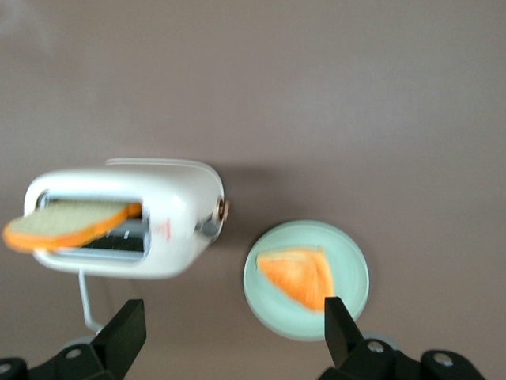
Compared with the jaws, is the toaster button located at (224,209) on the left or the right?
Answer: Left
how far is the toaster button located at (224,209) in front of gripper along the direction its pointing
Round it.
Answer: Approximately 12 in
